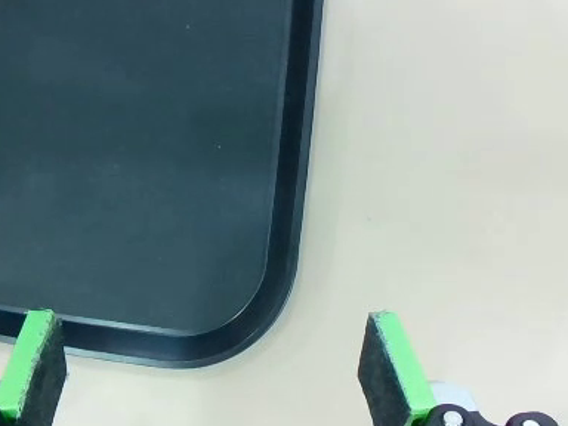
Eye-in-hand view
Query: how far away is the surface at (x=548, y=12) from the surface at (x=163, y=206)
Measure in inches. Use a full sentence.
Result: Between the surface at (x=163, y=206) and the surface at (x=548, y=12), the distance is 10.1 inches.
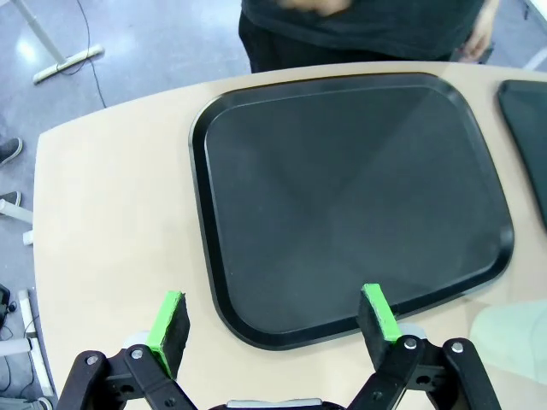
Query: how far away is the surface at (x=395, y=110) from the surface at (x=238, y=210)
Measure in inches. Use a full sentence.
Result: Between the surface at (x=238, y=210) and the surface at (x=395, y=110), the distance is 8.4 inches.
